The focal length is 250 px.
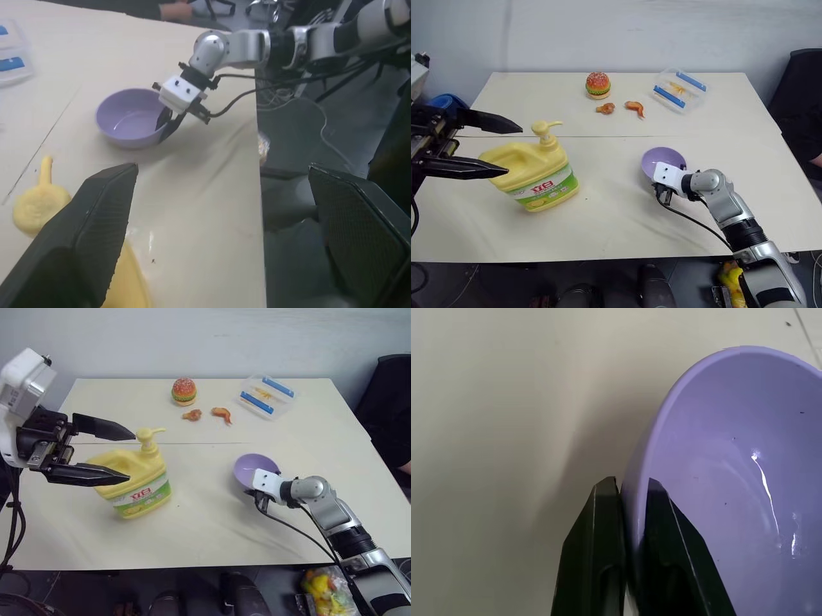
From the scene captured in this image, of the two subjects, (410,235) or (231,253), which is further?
(231,253)

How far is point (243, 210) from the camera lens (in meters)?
0.390

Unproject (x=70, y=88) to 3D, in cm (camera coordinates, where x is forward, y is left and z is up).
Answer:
(52.2, 28.0, 13.8)

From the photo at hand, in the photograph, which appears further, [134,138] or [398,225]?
[134,138]

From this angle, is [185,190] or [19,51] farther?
[19,51]

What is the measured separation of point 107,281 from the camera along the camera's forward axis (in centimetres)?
7.0

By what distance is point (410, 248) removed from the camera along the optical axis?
5.5cm

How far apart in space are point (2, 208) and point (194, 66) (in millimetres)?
340

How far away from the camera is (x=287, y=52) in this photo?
38.2 cm

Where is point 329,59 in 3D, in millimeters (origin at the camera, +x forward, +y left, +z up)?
(367, -182, 140)

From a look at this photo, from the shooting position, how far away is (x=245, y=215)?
38.5 cm

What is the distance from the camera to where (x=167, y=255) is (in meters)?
0.335

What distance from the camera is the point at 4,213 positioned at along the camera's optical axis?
0.347 meters

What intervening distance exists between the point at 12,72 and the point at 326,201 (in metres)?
0.655

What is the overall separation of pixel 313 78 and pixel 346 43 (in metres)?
0.073

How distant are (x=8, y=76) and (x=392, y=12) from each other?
665 mm

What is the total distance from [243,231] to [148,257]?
0.450 feet

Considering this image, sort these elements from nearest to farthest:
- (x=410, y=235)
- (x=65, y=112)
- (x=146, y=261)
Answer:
(x=410, y=235) < (x=146, y=261) < (x=65, y=112)

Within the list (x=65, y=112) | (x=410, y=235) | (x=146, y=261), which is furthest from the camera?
(x=65, y=112)

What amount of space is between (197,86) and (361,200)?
335 millimetres

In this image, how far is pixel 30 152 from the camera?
1.360ft

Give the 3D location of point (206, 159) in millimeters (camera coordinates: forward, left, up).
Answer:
(444, -2, -8)

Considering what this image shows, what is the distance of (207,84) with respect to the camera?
0.387 metres
